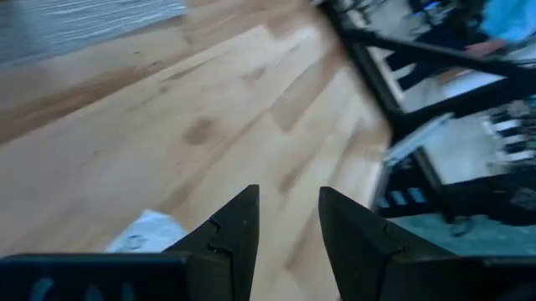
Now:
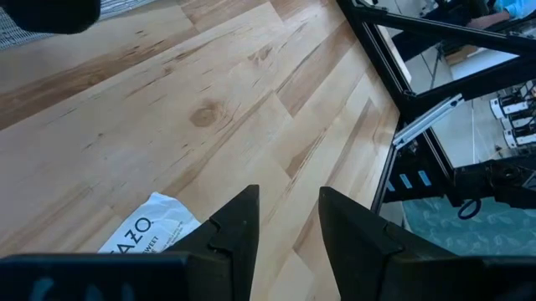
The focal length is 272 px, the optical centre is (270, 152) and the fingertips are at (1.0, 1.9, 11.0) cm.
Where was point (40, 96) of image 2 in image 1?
[40, 113]
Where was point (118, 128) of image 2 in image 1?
[114, 145]
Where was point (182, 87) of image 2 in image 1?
[177, 105]
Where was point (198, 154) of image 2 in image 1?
[191, 171]
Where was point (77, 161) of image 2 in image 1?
[73, 178]
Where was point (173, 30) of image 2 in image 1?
[170, 51]
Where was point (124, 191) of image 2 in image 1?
[118, 208]
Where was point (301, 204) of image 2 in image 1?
[294, 222]
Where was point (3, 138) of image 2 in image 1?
[3, 153]
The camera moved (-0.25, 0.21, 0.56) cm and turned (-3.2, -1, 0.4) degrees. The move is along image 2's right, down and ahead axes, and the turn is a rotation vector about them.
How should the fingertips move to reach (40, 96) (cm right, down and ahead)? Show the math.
In image 1: (40, 113)
Lens distortion: small
Corrected for the turn = (40, 113) rotated by (3.2, 1, -0.4) degrees = (46, 100)
Parallax in x = 46 − 40 = 6 px, too small to triangulate
Estimated depth ≈ 17.0 cm
Right of the camera ≈ -14.5 cm
Down from the camera ≈ -3.6 cm
From the fingertips = (right, down, depth) − fingertips = (-14.5, -3.6, 17.0) − (1.0, 1.9, 11.0) = (-15.5, -5.5, 6.0) cm
Between the fingers? no
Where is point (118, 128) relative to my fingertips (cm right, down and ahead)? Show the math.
In image 1: (114, 145)
Lens distortion: small
Corrected for the turn = (114, 145) rotated by (3.2, 1, -0.4) degrees = (120, 131)
Parallax in y = 131 − 128 = 3 px, too small to triangulate
Estimated depth ≈ 19.7 cm
Right of the camera = (x − centre x) × depth / focal length = (118 − 270) × 19.7 / 272 = -11.0 cm
Down from the camera = (y − centre y) × depth / focal length = (128 − 152) × 19.7 / 272 = -1.7 cm
From the fingertips = (right, down, depth) − fingertips = (-11.0, -1.7, 19.7) − (1.0, 1.9, 11.0) = (-12.0, -3.6, 8.7) cm
Between the fingers? no
